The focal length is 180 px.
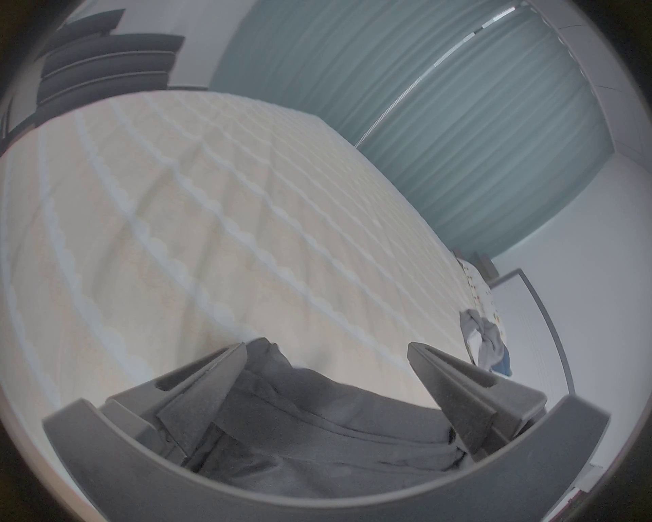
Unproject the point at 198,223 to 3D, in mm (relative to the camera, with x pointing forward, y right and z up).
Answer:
(155, -129, 39)

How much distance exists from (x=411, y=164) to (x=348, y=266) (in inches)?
52.61

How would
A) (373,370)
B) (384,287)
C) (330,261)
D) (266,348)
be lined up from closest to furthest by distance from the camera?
(266,348), (373,370), (330,261), (384,287)

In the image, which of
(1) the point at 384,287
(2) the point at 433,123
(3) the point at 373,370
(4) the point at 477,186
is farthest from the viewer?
(4) the point at 477,186

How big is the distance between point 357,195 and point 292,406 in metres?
0.48

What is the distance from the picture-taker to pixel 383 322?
253 millimetres

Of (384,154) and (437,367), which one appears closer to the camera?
(437,367)

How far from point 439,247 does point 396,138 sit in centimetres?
86.5

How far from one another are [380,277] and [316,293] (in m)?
0.16

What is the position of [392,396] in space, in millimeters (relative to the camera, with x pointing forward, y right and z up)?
(187, 88, -177)

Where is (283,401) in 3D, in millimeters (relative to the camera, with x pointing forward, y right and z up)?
(109, -32, -106)

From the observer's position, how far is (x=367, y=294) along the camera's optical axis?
0.27 m

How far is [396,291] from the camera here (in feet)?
1.07

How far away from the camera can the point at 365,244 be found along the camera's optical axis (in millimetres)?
345

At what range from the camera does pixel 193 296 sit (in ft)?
0.40

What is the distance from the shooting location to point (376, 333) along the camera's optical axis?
0.23 m

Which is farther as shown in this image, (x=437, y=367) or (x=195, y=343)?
(x=195, y=343)

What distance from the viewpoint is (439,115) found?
0.89 metres

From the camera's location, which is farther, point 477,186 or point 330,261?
point 477,186

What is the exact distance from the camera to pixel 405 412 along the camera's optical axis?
172 mm

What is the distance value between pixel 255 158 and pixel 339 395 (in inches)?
14.30

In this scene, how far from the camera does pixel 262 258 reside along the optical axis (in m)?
0.18

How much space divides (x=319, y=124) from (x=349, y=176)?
529 millimetres
